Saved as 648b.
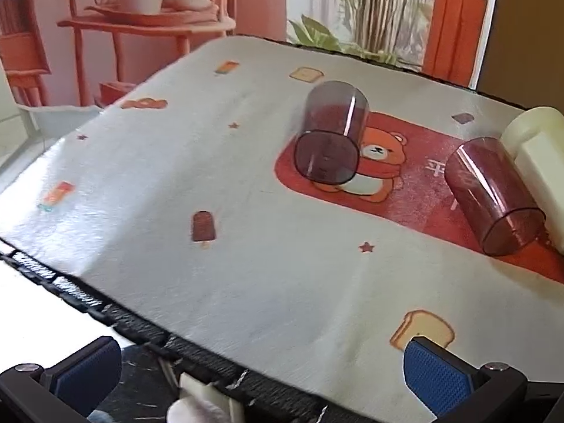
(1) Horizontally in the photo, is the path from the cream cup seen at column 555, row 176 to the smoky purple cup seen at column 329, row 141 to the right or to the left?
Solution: Left.
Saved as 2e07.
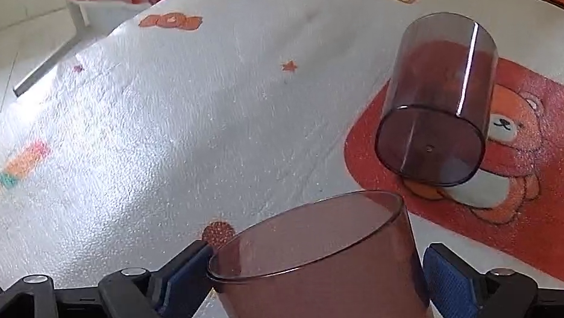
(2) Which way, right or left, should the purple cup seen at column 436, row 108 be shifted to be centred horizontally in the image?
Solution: Left.
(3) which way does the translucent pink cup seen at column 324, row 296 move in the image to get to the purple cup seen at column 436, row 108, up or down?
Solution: Up.
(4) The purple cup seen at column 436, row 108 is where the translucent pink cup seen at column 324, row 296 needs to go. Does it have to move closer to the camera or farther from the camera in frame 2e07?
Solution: Farther.
